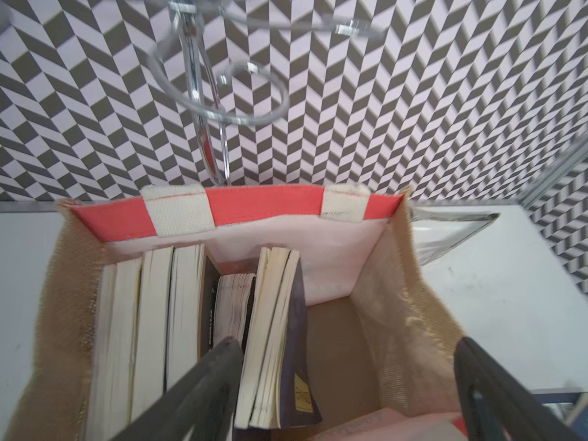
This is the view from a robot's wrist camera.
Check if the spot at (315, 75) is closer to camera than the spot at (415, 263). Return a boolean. False
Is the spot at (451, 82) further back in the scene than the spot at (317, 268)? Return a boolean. True
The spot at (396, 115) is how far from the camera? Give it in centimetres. Approx. 41.6 centimetres
